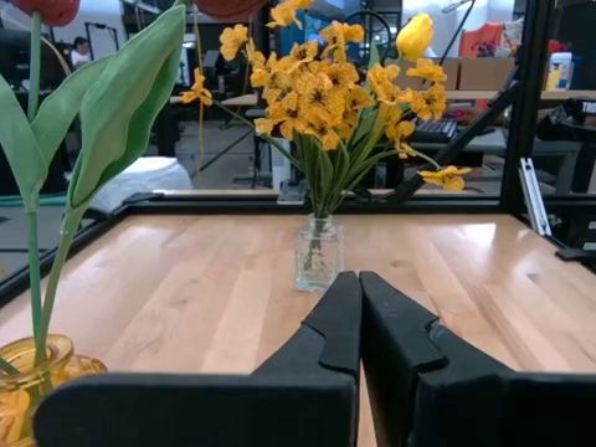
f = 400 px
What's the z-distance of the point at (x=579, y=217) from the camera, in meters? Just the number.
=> 0.743
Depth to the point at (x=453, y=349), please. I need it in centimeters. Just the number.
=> 6.3
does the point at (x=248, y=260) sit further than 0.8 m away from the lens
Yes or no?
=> No
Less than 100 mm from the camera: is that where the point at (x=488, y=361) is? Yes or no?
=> Yes
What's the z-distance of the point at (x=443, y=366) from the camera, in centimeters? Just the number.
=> 5.8
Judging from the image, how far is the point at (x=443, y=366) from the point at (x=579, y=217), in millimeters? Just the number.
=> 862
